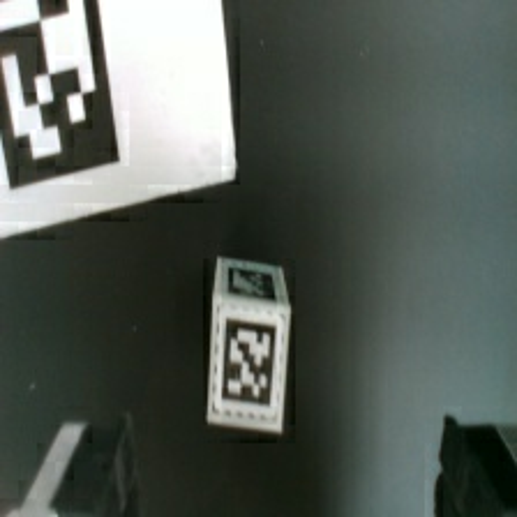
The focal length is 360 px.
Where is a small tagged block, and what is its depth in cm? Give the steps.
Location: (250, 303)
Endpoints: (210, 343), (286, 347)
Apparent size = sqrt((286 - 210)^2 + (347 - 343)^2) = 76 px
Actual size ≈ 3.0 cm
Distance = focal length * actual size / apparent size = 360 * 3.0 / 76 = 14.2 cm
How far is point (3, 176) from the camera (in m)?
0.16
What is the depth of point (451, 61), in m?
0.16
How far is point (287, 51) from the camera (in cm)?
15.7
